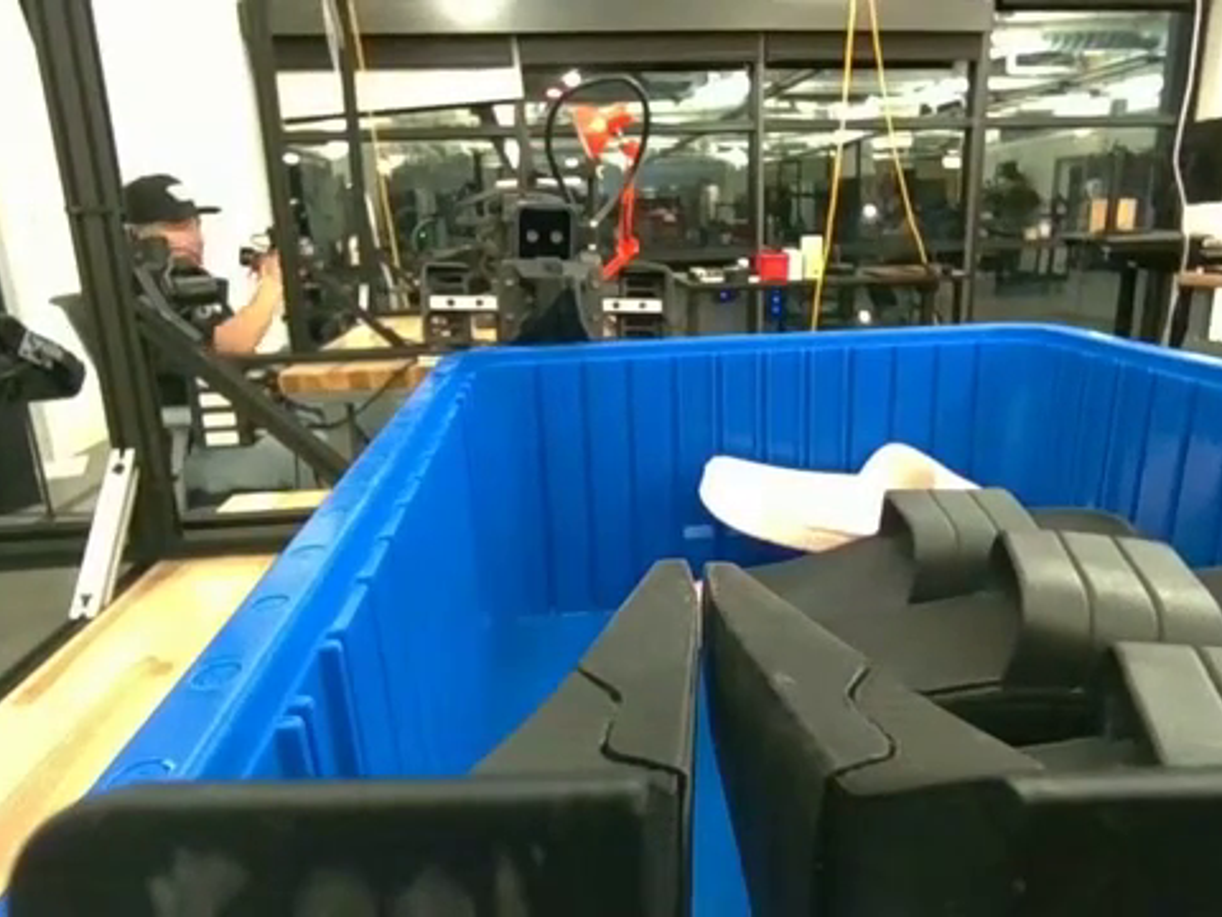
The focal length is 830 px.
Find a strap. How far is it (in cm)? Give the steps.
Pixel: (1106, 589)
Edge pixels: (1023, 611), (1210, 594)
Apparent size = √((1210 - 1023)² + (611 - 594)²) = 188 px
Physical size ≈ 7.6 cm
Distance = focal length · physical size / apparent size = 830 · 7.6 / 188 = 33.6 cm
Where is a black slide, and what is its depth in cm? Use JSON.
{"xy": [999, 648], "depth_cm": 36.1}
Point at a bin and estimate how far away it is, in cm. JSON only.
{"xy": [805, 396], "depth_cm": 60.4}
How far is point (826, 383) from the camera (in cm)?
60.3
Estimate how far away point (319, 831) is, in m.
0.034
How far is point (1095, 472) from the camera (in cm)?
53.0
